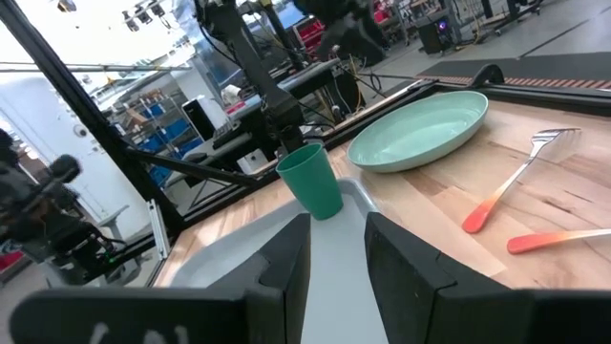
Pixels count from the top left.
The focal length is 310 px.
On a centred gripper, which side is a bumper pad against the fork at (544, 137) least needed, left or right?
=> left
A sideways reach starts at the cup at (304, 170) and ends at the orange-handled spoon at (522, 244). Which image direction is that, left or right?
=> right
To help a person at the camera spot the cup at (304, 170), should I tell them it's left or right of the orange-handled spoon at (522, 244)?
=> left
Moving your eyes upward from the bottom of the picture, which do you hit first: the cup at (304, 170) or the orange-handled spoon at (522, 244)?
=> the orange-handled spoon
